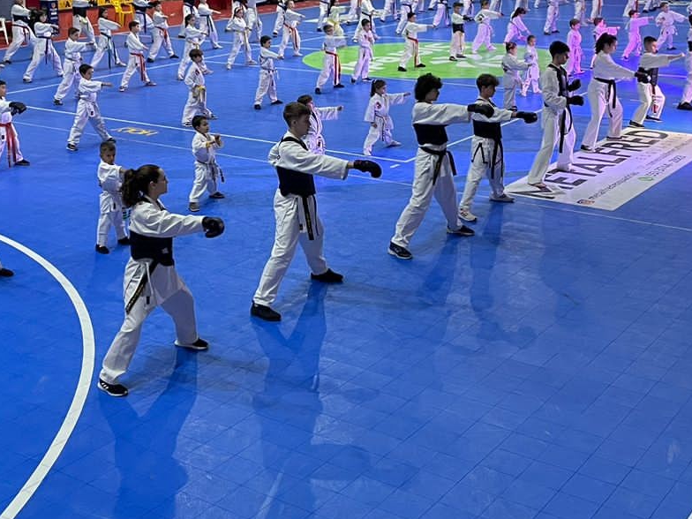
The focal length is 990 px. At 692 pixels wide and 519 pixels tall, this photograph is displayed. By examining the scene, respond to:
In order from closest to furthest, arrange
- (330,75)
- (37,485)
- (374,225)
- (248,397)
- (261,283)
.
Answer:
(37,485), (248,397), (261,283), (374,225), (330,75)

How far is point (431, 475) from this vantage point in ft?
24.4

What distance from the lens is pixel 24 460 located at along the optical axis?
7.62 meters

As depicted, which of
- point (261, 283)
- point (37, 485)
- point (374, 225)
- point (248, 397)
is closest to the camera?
point (37, 485)

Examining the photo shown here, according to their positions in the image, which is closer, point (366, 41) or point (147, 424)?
point (147, 424)

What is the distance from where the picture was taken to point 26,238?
12.7 meters

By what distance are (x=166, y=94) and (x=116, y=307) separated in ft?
43.1

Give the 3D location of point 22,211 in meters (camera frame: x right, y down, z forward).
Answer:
(-4.61, -0.68, 13.85)

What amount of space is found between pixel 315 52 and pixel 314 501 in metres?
22.6

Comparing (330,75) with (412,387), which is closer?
(412,387)

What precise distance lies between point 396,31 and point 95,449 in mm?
26809

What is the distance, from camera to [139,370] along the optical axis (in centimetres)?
913

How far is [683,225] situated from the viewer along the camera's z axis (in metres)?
13.0

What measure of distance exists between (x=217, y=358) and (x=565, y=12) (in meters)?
32.2

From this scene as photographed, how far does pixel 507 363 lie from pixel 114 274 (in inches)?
190

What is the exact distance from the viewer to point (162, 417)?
8.27m

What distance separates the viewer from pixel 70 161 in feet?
54.8

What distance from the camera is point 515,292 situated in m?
10.8

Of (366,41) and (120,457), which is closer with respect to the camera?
(120,457)

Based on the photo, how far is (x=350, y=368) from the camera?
9142mm

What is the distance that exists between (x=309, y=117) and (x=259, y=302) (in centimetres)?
197

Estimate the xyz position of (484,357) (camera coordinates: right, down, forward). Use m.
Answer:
(1.26, 0.88, 9.31)

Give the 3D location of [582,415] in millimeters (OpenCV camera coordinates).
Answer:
(1900, 1243, 8278)
